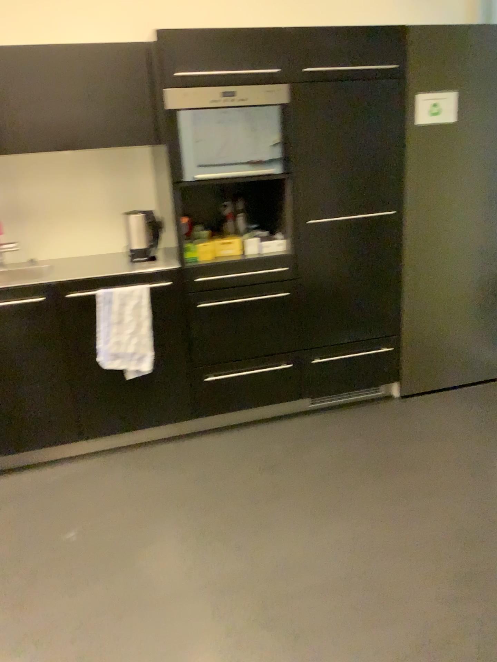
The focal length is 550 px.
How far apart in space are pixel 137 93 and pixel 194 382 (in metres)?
1.39

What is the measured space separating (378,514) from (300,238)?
4.32 ft

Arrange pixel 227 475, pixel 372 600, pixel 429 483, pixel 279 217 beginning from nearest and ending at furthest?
pixel 372 600, pixel 429 483, pixel 227 475, pixel 279 217

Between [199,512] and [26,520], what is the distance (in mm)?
713

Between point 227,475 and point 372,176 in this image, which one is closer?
point 227,475

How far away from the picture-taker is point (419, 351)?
310 centimetres

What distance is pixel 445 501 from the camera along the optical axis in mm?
2203

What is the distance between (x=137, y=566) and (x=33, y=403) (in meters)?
0.96

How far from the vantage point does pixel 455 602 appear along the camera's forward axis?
172 cm

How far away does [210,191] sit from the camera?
3.14 metres

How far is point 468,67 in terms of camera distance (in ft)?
8.85

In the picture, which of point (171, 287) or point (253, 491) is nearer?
point (253, 491)

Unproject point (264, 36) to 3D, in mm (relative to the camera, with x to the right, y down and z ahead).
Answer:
(73, -1254, 2402)

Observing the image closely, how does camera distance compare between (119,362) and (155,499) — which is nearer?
(155,499)

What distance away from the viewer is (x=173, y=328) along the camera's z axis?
2633mm

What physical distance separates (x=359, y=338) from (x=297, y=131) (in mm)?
1114

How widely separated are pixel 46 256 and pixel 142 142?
84 cm

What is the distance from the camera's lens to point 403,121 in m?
2.68

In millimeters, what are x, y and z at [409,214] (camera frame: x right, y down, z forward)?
(832, -562, 2840)

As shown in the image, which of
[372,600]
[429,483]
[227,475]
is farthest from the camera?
[227,475]

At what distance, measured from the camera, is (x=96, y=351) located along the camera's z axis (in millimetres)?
2506

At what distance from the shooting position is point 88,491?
2.42m

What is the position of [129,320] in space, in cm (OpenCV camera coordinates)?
(-54, -1, 252)
